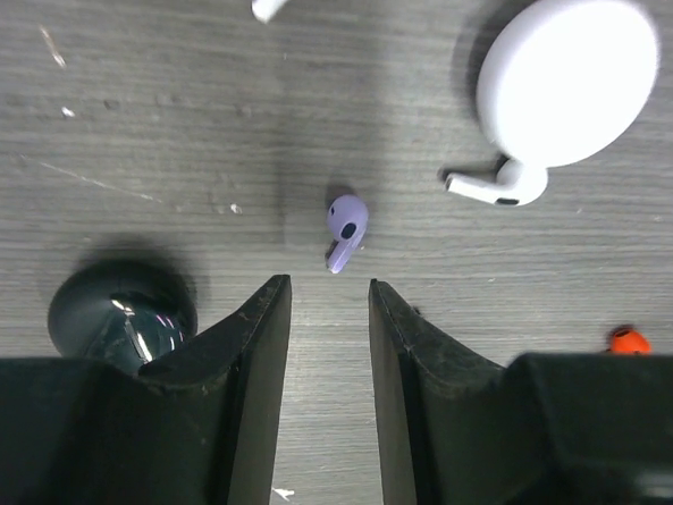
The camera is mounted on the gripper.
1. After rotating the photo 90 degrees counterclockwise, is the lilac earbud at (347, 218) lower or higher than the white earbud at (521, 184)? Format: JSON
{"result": "lower"}
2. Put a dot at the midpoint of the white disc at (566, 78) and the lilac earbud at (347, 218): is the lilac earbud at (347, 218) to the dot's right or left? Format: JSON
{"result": "left"}
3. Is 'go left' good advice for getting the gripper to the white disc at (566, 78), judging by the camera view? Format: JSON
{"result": "no"}
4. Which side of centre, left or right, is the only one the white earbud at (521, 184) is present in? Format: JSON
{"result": "right"}
